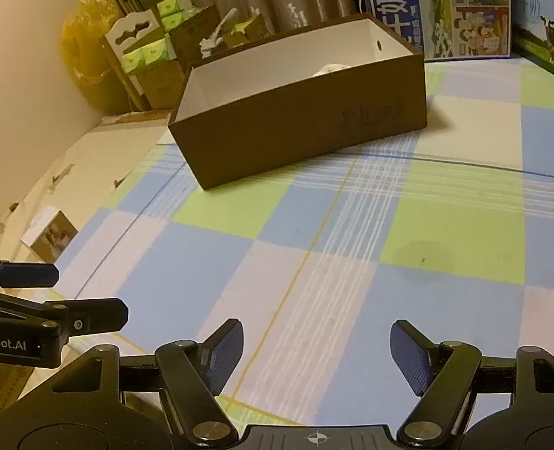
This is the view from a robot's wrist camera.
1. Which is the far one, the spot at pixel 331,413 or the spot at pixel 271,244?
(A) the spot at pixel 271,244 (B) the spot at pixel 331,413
A
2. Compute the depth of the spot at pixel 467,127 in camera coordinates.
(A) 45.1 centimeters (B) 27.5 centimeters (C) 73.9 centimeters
A
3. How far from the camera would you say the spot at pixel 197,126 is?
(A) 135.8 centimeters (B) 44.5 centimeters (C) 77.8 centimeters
B
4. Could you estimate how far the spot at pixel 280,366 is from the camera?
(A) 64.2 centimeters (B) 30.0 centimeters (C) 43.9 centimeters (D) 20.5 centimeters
B
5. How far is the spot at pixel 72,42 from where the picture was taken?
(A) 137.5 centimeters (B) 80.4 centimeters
A
